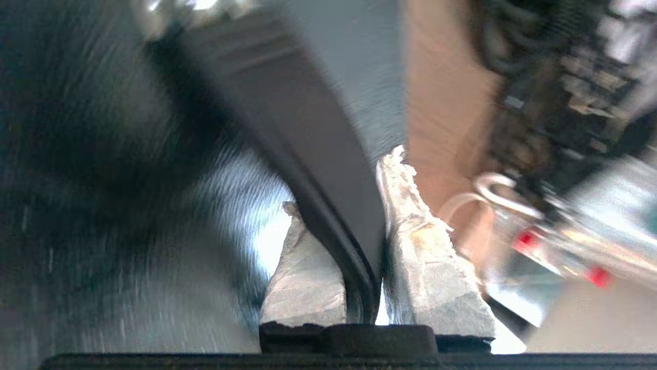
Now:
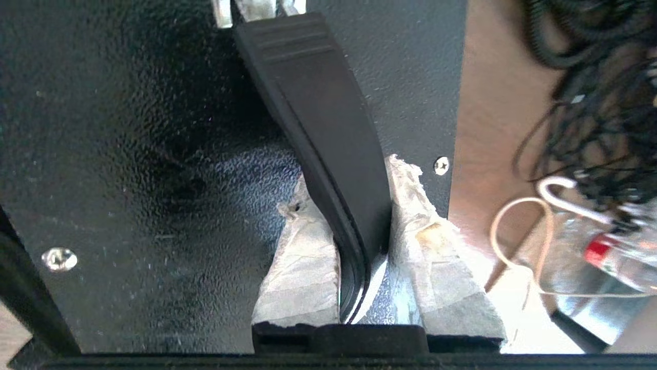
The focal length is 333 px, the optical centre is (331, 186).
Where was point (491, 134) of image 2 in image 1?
[443, 134]
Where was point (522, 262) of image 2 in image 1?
[463, 255]
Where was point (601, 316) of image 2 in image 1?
[528, 301]
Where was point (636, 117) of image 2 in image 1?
[557, 121]
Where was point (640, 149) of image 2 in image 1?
[557, 149]
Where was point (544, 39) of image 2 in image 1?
[491, 44]
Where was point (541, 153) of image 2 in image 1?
[483, 152]
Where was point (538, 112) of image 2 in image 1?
[483, 114]
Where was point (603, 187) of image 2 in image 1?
[530, 184]
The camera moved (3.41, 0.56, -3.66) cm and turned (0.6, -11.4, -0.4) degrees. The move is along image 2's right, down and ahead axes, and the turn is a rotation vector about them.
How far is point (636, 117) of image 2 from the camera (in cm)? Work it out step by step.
In image 1: (557, 121)
Lens distortion: small
With the camera's turn undone = (557, 121) rotated by (-0.6, 11.4, 0.4) degrees = (670, 115)
Disparity in x = 670 − 636 = 34 px
Pixels from centre = 670 − 331 = 339 px
Depth = (focal length × move right − pixels from centre × move ahead) ÷ disparity = (333 × 3.41 − 339 × (-3.66)) ÷ 34 = (1135.53 − (-1240.74)) ÷ 34 = 2376.27 ÷ 34 = 69.9 cm
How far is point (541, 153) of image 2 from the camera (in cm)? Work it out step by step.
In image 1: (483, 152)
Lens distortion: small
With the camera's turn undone = (483, 152) rotated by (-0.6, 11.4, 0.4) degrees = (572, 153)
Disparity in x = 572 − 541 = 31 px
Pixels from centre = 572 − 331 = 241 px
Depth = (focal length × move right − pixels from centre × move ahead) ÷ disparity = (333 × 3.41 − 241 × (-3.66)) ÷ 31 = (1135.53 − (-882.06)) ÷ 31 = 2017.59 ÷ 31 = 65.1 cm
